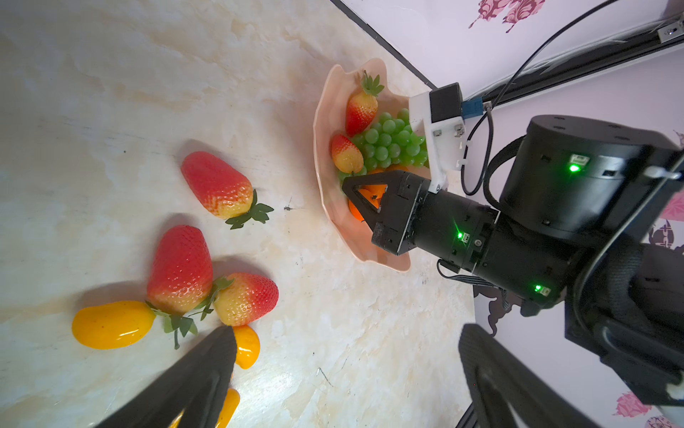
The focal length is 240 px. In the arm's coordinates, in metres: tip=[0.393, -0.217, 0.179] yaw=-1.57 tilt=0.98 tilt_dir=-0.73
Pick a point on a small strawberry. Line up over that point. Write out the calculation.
Small strawberry: pixel (248, 299)
Where the gripper would land: (223, 299)
Error right in the picture ≈ 0.018 m
Error up in the picture ≈ -0.002 m
Picture right, in the arm's axes = (cos(yaw), sin(yaw)) = (cos(-1.57), sin(-1.57)) = (0.001, -1.000)
Picture up, in the arm's axes = (-sin(yaw), cos(yaw)) = (1.000, 0.001)
Move = error right × picture right + error up × picture up = 0.018 × (0.001, -1.000) + (-0.002) × (1.000, 0.001) = (-0.002, -0.018) m
Target = tip + move = (0.393, -0.217) + (-0.002, -0.018) = (0.391, -0.235) m
Length of the move = √((-0.002)² + (-0.018)²) = 0.018 m
Lined up before moving (within 0.02 m)? 0.018 < 0.02, so yes
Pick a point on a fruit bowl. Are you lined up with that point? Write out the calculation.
Fruit bowl: pixel (340, 86)
Where the gripper would land: (223, 299)
Error right in the picture ≈ 0.099 m
Error up in the picture ≈ 0.212 m
Picture right, in the arm's axes = (cos(yaw), sin(yaw)) = (cos(-1.57), sin(-1.57)) = (0.001, -1.000)
Picture up, in the arm's axes = (-sin(yaw), cos(yaw)) = (1.000, 0.001)
Move = error right × picture right + error up × picture up = 0.099 × (0.001, -1.000) + 0.212 × (1.000, 0.001) = (0.212, -0.099) m
Target = tip + move = (0.393, -0.217) + (0.212, -0.099) = (0.605, -0.316) m
Length of the move = √(0.212² + (-0.099)²) = 0.234 m
Lined up (within 0.02 m)? 0.234 ≥ 0.02, so no
